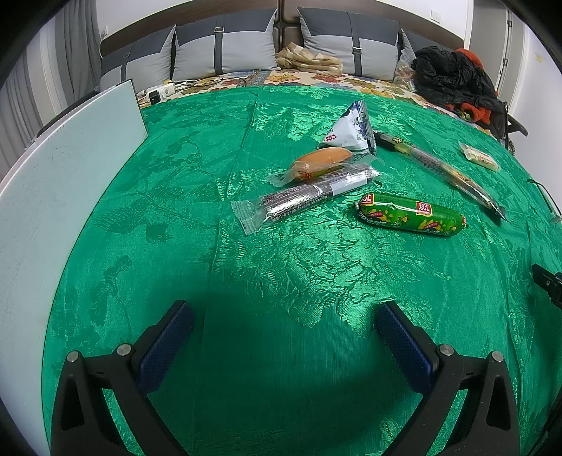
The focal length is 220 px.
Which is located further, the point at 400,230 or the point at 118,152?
the point at 118,152

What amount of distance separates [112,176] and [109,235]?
0.10 m

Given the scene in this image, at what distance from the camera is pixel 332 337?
0.336 feet

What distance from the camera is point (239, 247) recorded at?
13.5cm

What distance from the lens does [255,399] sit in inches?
3.29

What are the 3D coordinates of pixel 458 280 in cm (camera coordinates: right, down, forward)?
(12.7, 2.8, 11.7)

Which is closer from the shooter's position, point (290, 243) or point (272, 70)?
point (290, 243)

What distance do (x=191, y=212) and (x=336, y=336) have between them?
0.13 metres

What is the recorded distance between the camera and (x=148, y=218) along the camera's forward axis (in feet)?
0.50

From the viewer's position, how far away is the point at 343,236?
141 millimetres

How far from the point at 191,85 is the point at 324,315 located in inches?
41.07

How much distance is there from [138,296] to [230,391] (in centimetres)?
8.2

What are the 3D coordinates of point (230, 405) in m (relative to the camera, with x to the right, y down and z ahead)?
(-0.026, 0.080, 0.081)

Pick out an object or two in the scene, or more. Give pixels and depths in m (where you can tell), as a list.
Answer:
- wrapped bun [321,161]: 0.155 m
- white board [60,182]
- silver-black bar [306,198]: 0.145 m
- blue-white triangular pack [351,130]: 0.185 m
- green sausage [411,214]: 0.129 m
- long dark pack [443,172]: 0.182 m

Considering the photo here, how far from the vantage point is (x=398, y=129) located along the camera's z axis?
0.25 m

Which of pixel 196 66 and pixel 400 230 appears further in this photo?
pixel 196 66

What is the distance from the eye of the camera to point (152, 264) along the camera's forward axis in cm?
12.7

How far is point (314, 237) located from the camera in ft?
0.46
